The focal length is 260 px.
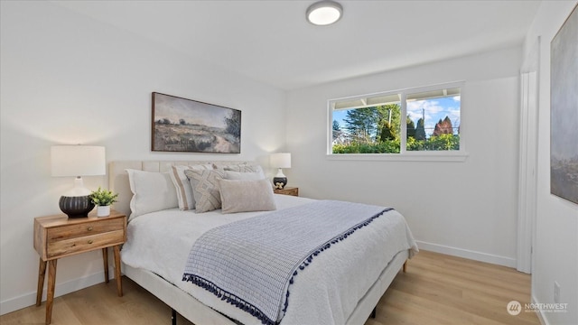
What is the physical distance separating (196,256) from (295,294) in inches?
28.2

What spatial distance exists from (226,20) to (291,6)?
616 mm

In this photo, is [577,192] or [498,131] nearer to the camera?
[577,192]

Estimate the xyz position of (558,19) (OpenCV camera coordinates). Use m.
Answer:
(1.61, -0.86, 1.55)

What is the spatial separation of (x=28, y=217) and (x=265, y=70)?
290 centimetres

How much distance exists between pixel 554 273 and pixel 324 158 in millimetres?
2933

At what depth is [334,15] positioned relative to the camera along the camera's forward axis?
7.13ft

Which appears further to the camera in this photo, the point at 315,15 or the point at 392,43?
the point at 392,43

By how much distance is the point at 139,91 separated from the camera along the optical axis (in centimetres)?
269

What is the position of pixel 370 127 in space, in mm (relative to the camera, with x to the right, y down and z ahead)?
(1241, -528, 3941)

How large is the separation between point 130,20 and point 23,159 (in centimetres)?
146

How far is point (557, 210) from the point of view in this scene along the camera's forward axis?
153 centimetres

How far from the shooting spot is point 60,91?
7.17 feet

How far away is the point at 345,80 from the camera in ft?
13.1

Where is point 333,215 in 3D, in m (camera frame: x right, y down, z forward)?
(0.38, 0.45, 2.21)

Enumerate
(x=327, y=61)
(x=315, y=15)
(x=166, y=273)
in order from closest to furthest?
(x=166, y=273) → (x=315, y=15) → (x=327, y=61)

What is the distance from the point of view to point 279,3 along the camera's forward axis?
2057 millimetres

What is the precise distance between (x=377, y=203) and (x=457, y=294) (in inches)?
62.4

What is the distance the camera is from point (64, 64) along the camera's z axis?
220 centimetres

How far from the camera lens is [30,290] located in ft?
6.73

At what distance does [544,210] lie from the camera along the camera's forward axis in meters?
1.79

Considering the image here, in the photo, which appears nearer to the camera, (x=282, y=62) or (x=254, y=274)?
(x=254, y=274)

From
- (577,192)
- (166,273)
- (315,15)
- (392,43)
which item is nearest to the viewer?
(577,192)
